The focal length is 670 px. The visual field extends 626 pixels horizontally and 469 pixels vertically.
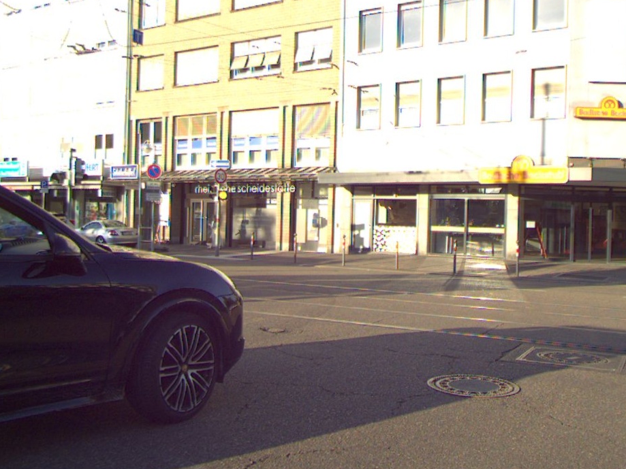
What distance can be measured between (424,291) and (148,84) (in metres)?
26.0

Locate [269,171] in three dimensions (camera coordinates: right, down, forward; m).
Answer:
(-1.84, -2.58, 28.68)

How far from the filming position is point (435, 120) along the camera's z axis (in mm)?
25745

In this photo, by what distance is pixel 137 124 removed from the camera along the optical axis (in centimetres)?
3561

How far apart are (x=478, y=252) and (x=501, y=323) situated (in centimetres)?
1627

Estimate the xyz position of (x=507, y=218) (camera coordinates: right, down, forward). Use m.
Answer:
(7.05, -0.57, 24.29)

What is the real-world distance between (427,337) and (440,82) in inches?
771

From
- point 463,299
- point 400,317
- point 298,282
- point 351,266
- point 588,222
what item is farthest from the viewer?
point 588,222

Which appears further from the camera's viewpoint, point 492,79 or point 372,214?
point 372,214

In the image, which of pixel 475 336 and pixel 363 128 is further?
pixel 363 128

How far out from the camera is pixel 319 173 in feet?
87.5

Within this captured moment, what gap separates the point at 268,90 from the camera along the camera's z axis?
99.5 ft

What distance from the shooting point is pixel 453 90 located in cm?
2552

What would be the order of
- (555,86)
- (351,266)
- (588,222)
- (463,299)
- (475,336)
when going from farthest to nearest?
(588,222)
(555,86)
(351,266)
(463,299)
(475,336)

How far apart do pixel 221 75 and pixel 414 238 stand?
12524mm

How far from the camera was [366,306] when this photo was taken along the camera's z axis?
10272mm

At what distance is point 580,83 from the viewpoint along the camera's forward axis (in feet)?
75.1

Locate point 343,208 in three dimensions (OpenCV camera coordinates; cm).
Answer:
(129, -104, 2811)

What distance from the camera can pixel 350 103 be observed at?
91.5ft

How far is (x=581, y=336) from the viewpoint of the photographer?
27.3 ft

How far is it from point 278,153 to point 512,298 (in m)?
19.1

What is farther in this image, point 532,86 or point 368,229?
point 368,229

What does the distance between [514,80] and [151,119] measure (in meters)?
20.5
